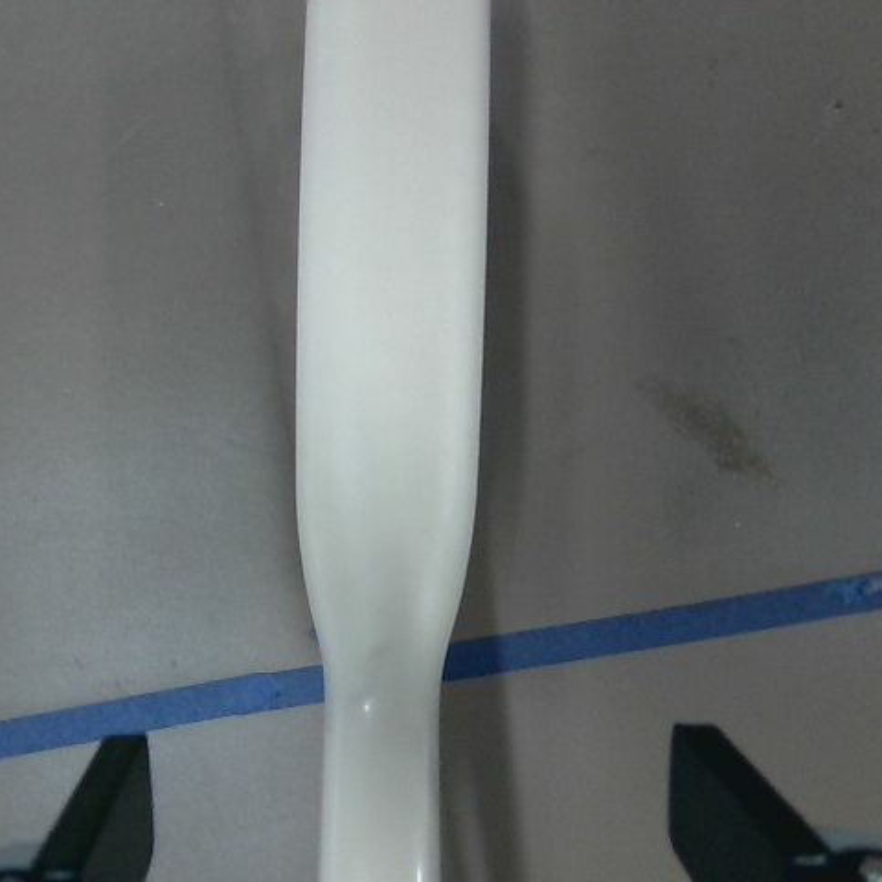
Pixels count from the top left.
In the gripper's own frame, what is the left/right and up/down move toward the brush handle located at [395, 68]?
Answer: left: 0 mm, then up: 131 mm
How much reach is still needed along the approach axis to get level with the brush handle located at [395, 68]?
Answer: 29 mm
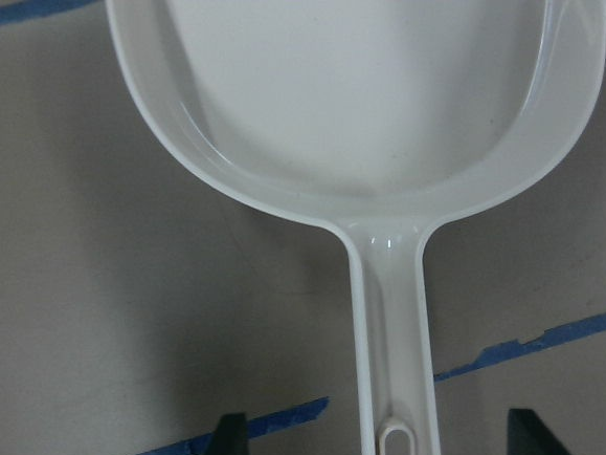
In the gripper's own frame, what is the left/right and up/down move toward the pan handle located at [391, 332]?
Answer: right: 11 mm, then up: 16 mm
How much reach is still needed along the approach axis to get level with the pan handle located at [391, 332]?
Answer: 58 mm
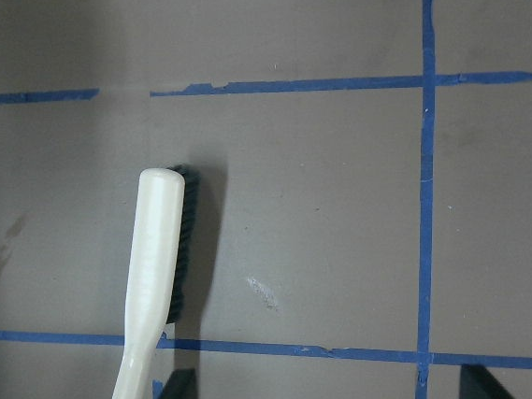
In the gripper's own frame, what is the left/right and up/down move toward the brush handle located at [156, 230]?
Answer: left: 120 mm, then up: 29 mm
How much reach is still needed along the approach axis to get level with the brush handle located at [156, 230]?
Answer: 188 mm
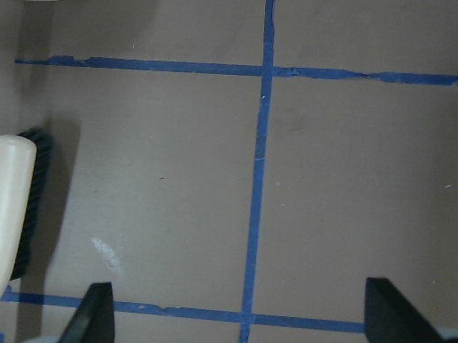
How much reach is still needed along the approach axis to get level with the brush handle located at [8, 184]?
Answer: 200 mm
